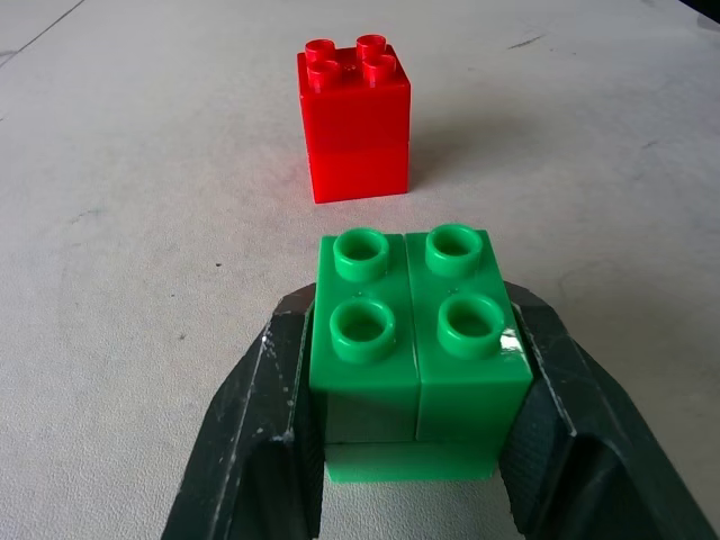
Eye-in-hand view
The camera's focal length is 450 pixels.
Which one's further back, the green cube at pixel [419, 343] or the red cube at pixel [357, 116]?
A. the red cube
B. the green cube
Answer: A
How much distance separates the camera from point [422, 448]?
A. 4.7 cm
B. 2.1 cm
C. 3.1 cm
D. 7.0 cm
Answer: D
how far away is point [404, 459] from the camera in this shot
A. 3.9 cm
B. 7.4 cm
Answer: B
